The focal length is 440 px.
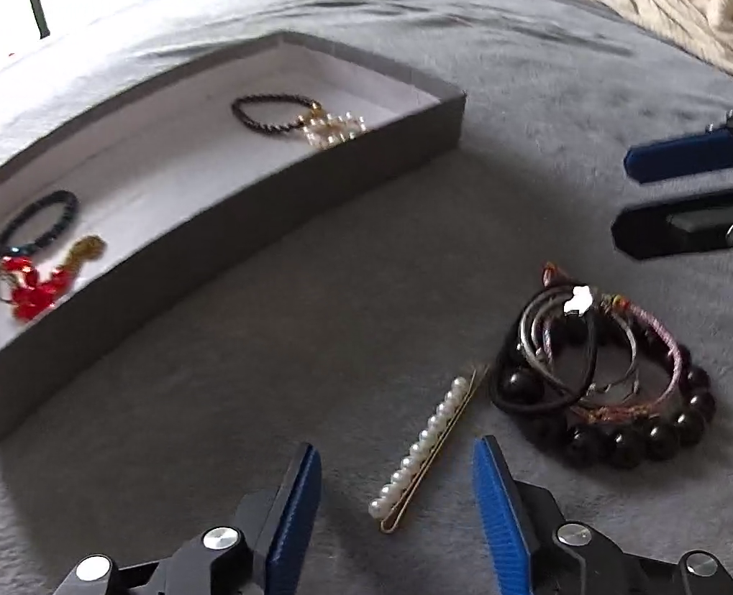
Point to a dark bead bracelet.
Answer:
(38,221)

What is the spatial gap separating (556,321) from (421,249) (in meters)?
0.067

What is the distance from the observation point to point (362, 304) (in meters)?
0.172

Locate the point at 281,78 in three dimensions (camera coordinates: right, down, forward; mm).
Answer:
(-69, -175, 319)

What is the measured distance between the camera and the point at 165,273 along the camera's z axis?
0.521ft

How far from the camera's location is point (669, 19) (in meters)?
0.554

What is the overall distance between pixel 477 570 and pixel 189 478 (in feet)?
0.304

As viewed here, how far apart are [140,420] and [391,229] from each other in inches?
5.20

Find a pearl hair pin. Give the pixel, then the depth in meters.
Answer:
(423, 450), 0.131 meters

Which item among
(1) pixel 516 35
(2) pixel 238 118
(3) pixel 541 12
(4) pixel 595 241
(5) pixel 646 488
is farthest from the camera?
(3) pixel 541 12

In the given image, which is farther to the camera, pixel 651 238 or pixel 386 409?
pixel 386 409

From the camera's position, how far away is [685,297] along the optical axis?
0.171 m

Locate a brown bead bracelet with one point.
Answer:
(268, 114)

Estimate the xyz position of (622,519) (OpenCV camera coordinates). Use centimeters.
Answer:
(7.7, 6.6, 10.5)

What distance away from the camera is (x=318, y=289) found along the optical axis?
177 millimetres

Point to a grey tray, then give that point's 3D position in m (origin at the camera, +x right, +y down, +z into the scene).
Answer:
(224, 206), at (-0.054, -0.035, 0.161)

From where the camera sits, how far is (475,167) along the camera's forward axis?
0.232 metres

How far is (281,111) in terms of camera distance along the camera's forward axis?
0.281 m

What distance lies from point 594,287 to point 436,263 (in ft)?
0.234

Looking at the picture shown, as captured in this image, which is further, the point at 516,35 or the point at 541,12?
the point at 541,12

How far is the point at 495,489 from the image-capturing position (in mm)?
89

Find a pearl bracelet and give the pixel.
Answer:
[333,127]
